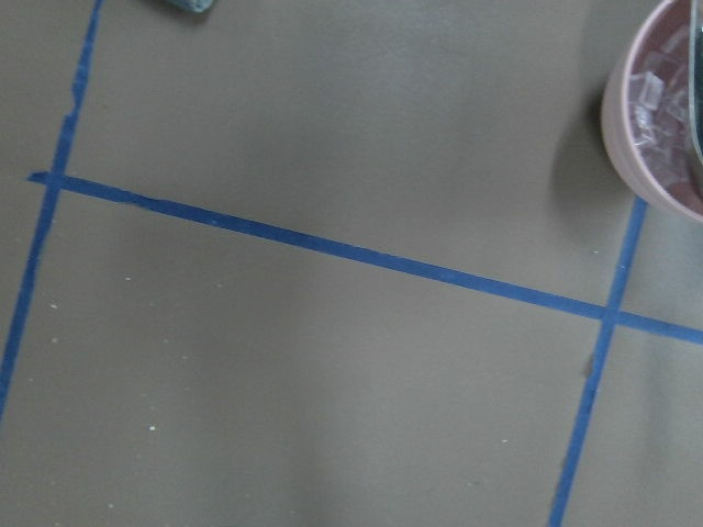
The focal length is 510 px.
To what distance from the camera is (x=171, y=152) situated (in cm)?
35.1

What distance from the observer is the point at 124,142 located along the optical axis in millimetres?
350

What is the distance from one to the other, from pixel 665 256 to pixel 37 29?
466mm

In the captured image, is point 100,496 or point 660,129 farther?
point 100,496

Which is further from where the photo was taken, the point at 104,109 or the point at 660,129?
the point at 104,109

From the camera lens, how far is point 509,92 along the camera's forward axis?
35.6 cm

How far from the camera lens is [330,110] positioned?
1.159ft

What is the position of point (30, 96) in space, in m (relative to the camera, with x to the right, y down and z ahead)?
(-0.222, -0.114, 0.348)

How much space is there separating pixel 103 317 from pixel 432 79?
0.927 ft

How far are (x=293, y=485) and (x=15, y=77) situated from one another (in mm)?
343

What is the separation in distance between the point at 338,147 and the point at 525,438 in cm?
24.5

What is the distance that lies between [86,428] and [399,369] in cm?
22.2

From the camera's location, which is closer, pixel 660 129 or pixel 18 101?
pixel 660 129

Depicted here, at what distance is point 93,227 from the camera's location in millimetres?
351

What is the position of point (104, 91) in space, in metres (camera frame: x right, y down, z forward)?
(-0.171, -0.117, 0.349)

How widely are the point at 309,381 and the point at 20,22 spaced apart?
31.8cm

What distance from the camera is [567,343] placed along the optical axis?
0.361 m

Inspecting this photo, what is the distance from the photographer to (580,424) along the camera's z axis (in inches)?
14.25

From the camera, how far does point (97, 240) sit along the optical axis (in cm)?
35.1

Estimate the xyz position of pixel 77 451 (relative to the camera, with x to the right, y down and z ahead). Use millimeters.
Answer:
(-192, 133, 354)

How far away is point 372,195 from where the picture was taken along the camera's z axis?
35.5cm
